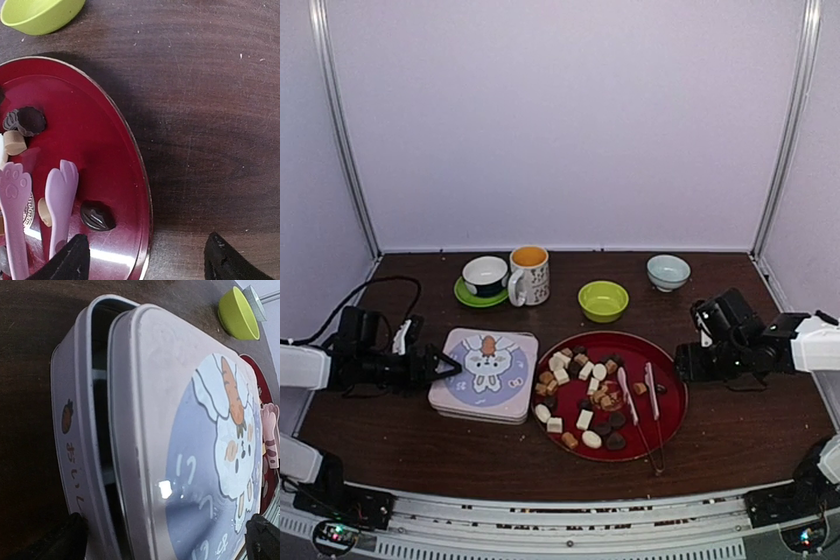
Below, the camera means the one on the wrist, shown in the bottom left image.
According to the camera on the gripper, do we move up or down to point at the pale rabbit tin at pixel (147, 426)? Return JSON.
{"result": "up"}

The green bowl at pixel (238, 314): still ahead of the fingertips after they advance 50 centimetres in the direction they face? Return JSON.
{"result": false}

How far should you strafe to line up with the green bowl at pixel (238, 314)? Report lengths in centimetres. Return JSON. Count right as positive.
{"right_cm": 12.1}

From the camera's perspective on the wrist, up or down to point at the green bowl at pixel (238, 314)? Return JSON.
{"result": "up"}

